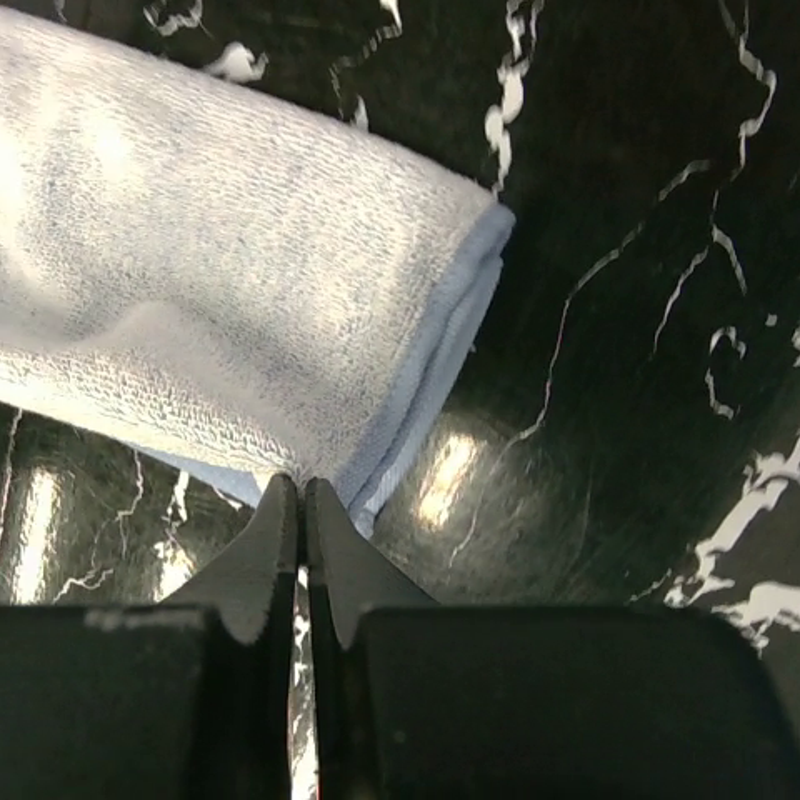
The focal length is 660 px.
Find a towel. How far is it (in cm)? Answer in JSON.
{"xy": [104, 250], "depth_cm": 19.7}
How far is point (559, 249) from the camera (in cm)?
17.1
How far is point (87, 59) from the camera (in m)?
0.189
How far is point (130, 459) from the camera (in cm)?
24.3
